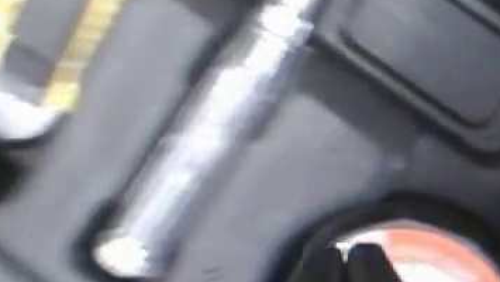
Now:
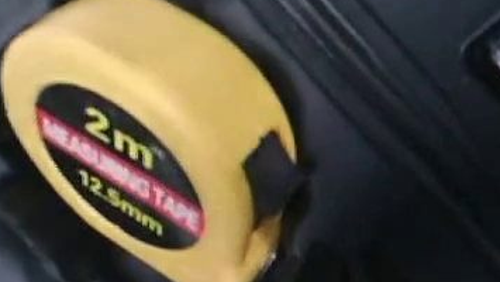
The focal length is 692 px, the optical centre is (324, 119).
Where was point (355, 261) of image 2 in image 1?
on the gripper
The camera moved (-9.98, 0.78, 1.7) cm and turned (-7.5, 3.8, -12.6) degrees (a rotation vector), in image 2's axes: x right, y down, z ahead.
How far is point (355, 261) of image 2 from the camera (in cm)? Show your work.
Same point in image 1: it moves with the camera, so can't triangulate
Estimated depth ≈ 10.7 cm
